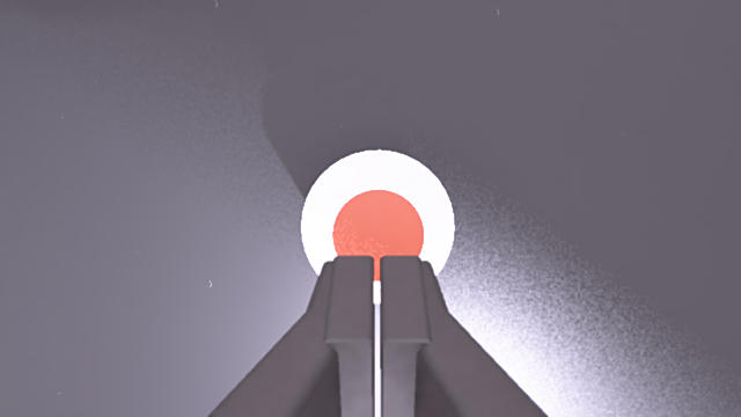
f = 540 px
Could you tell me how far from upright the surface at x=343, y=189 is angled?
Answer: roughly 33 deg
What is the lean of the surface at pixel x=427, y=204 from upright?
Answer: roughly 33 deg
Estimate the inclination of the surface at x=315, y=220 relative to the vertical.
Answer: roughly 33 deg
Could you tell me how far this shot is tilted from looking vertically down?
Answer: roughly 2 deg
